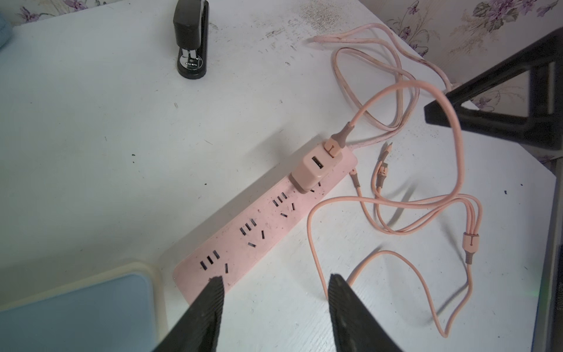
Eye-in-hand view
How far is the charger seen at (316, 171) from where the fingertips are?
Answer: approximately 10.3 cm
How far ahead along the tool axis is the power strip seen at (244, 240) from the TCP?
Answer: approximately 7.6 cm
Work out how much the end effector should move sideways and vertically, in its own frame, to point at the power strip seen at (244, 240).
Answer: left: 3.2 cm, then down: 4.8 cm
